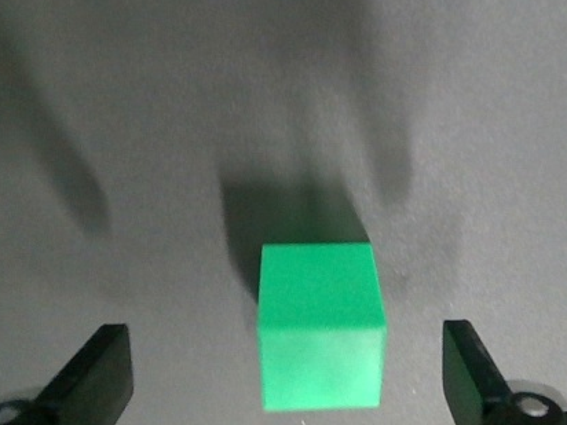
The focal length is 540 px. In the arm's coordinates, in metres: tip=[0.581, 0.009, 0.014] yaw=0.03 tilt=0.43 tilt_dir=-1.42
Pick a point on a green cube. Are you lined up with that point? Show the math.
Green cube: pixel (322, 329)
Where the gripper would land: (288, 357)
Offset right in the picture ≈ 0.011 m
Offset up in the picture ≈ 0.025 m
Picture right, in the arm's axes = (cos(yaw), sin(yaw)) = (cos(0.03), sin(0.03)) = (1.000, 0.030)
Picture up, in the arm's axes = (-sin(yaw), cos(yaw)) = (-0.030, 1.000)
Move = offset right · picture right + offset up · picture up = 0.011 · (1.000, 0.030) + 0.025 · (-0.030, 1.000) = (0.010, 0.025) m
Target = tip + move = (0.581, 0.009) + (0.010, 0.025) = (0.591, 0.034) m
Length of the move = √(0.010² + 0.025²) = 0.027 m
Lined up (within 0.02 m)? 0.027 ≥ 0.02, so no
